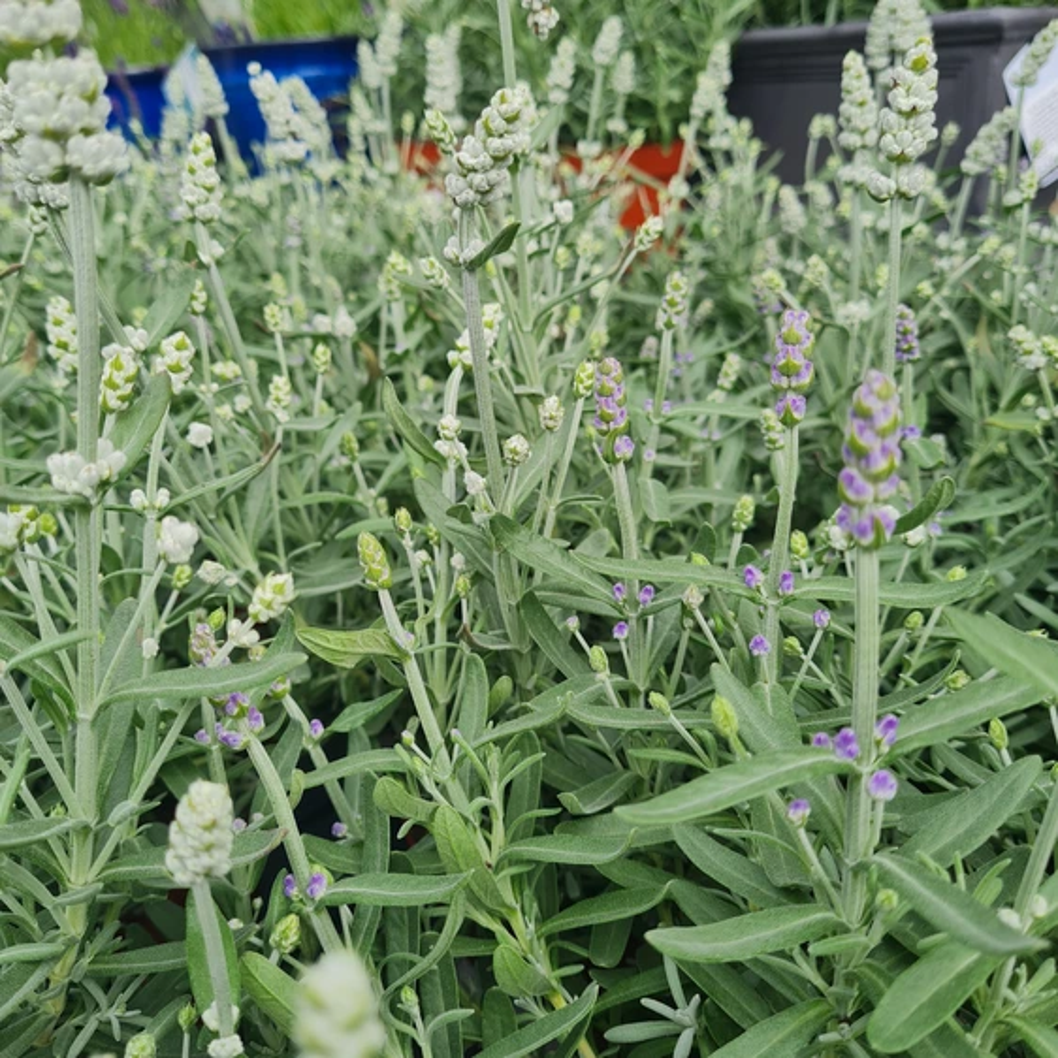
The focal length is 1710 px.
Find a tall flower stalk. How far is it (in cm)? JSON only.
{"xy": [868, 537], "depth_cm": 40.7}
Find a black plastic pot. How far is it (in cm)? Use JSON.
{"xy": [816, 76], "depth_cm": 102.2}
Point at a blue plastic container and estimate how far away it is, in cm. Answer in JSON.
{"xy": [236, 83], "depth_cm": 118.4}
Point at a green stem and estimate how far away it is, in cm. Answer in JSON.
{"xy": [87, 512], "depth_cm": 45.4}
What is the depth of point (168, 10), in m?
1.436
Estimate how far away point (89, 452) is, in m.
0.449
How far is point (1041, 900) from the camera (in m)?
0.424
